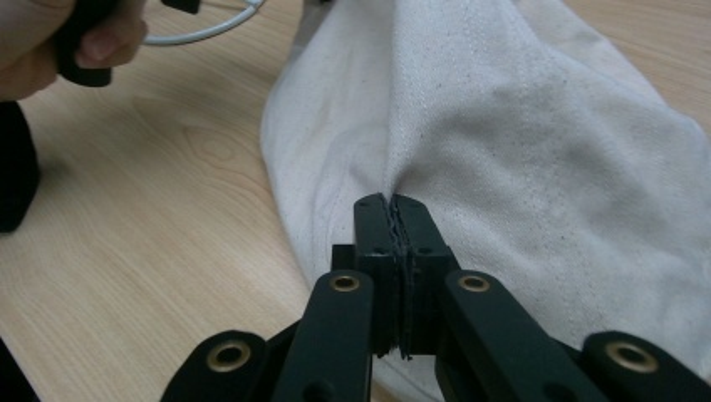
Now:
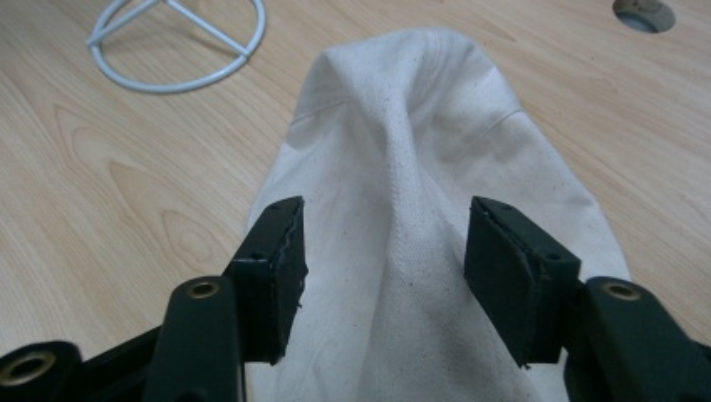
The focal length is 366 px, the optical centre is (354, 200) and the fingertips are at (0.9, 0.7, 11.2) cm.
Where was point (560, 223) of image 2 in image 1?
[573, 59]
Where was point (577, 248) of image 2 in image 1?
[595, 80]
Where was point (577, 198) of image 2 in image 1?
[585, 34]
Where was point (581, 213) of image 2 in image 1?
[591, 49]
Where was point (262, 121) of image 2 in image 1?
[273, 51]
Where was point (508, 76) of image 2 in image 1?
out of view
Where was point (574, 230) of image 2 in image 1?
[588, 65]
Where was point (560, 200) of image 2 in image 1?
[568, 36]
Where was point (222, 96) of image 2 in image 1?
[235, 38]
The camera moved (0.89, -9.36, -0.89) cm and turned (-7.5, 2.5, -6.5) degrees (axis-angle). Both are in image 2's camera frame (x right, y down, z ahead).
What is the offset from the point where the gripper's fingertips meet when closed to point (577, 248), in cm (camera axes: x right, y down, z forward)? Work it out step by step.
In image 1: (595, 80)
Lens distortion: small
With the camera's turn undone = (595, 80) rotated by (7.5, -2.5, 6.5) degrees = (598, 57)
Shift in y = 57 - 248 = -191 px
Pixels from centre = 57 - 200 = -143 px
Depth = (focal length · move down - pixels from centre · move ahead) / shift = (366 · (-9.36) - (-143) · (-0.89)) / (-191) = (-3425.76 - 127.27) / (-191) = -3553.03 / (-191) = 18.6 cm
Right of the camera = (x - centre x) · depth / focal length = (577 - 354) · 18.6 / 366 = 11.3 cm
Down from the camera = (y - centre y) · depth / focal length = (248 - 200) · 18.6 / 366 = 2.4 cm
Offset = (right, down, depth) - fingertips = (11.3, 2.4, 18.6) - (0.9, 0.7, 11.2) = (10.4, 1.7, 7.4) cm
Would closing now pinch that exact spot? no
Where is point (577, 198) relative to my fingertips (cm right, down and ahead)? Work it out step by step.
In image 1: (585, 34)
Lens distortion: small
With the camera's turn undone = (585, 34) rotated by (7.5, -2.5, 6.5) degrees = (598, 6)
Shift in y = 6 - 198 = -192 px
Pixels from centre = 6 - 200 = -194 px
Depth = (focal length · move down - pixels from centre · move ahead) / shift = (366 · (-9.36) - (-194) · (-0.89)) / (-192) = (-3425.76 - 172.66) / (-192) = -3598.42 / (-192) = 18.7 cm
Right of the camera = (x - centre x) · depth / focal length = (577 - 354) · 18.7 / 366 = 11.4 cm
Down from the camera = (y - centre y) · depth / focal length = (198 - 200) · 18.7 / 366 = -0.1 cm
Offset = (right, down, depth) - fingertips = (11.4, -0.1, 18.7) - (0.9, 0.7, 11.2) = (10.5, -0.8, 7.5) cm
Would closing now pinch that exact spot? no
